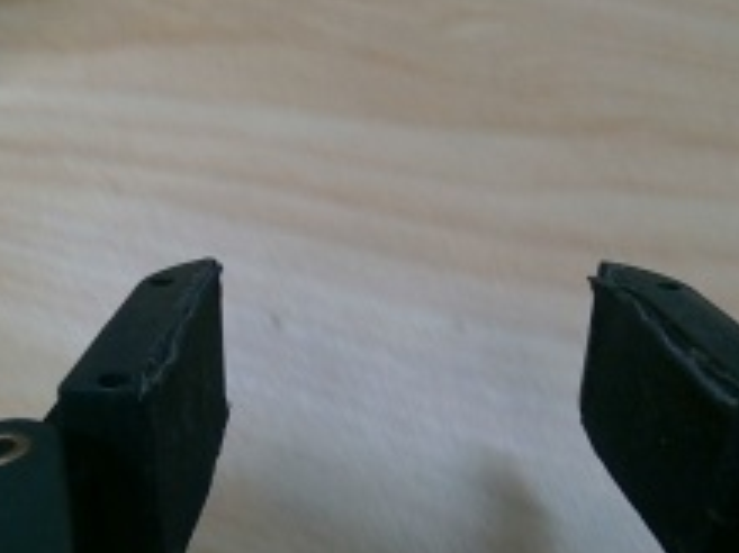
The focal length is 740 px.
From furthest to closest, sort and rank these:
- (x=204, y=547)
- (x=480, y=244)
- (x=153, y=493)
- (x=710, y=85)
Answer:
(x=710, y=85), (x=480, y=244), (x=204, y=547), (x=153, y=493)

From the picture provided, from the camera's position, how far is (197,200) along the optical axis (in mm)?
148

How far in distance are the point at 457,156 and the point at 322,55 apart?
1.68 inches

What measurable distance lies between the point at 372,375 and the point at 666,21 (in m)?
0.124

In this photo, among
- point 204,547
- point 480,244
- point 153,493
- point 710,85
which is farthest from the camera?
point 710,85

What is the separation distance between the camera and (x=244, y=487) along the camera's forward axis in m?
0.117

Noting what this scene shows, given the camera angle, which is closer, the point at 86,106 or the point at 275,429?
the point at 275,429

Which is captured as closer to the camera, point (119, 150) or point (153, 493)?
point (153, 493)

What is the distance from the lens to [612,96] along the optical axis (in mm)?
171

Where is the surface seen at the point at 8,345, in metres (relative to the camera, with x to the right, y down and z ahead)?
(-0.064, 0.012, 0.128)

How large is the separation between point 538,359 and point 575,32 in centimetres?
9.2

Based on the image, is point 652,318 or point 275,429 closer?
point 652,318

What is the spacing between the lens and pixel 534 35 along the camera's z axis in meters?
0.181

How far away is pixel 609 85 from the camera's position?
173mm

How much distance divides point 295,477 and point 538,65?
0.113m

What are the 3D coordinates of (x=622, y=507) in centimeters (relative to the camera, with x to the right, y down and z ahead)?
(4.1, 3.7, 11.9)

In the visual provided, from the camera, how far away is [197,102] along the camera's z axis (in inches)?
6.41

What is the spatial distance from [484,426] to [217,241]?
6.2 cm

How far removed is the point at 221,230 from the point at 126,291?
0.071 feet

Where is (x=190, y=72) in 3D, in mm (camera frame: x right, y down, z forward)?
(-41, -47, 168)

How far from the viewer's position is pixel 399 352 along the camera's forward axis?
132 mm

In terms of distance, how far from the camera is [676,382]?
0.079m

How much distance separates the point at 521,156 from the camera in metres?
0.159
